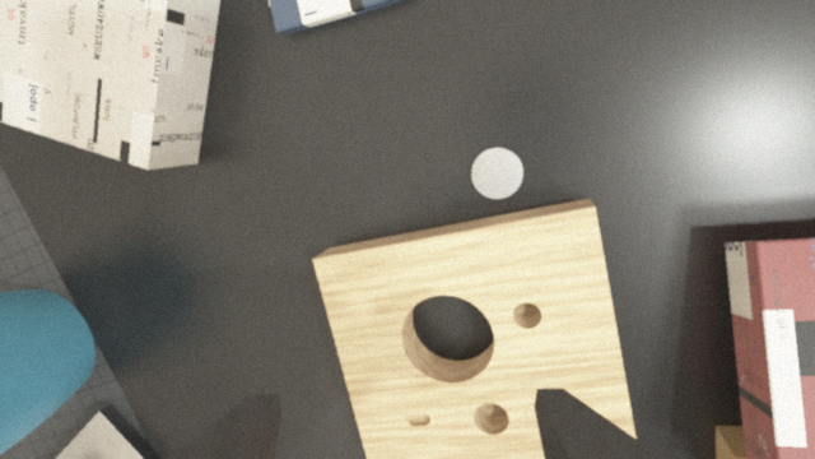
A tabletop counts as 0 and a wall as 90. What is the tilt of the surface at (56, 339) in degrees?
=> 79 deg
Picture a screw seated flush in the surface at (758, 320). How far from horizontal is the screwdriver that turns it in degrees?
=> 1 deg
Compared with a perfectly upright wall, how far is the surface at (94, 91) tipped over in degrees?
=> 90 deg
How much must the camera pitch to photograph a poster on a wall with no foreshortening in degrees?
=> 72 deg
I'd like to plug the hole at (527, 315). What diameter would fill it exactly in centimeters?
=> 1 cm
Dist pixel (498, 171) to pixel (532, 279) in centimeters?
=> 5 cm
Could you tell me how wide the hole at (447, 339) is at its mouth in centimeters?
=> 4 cm
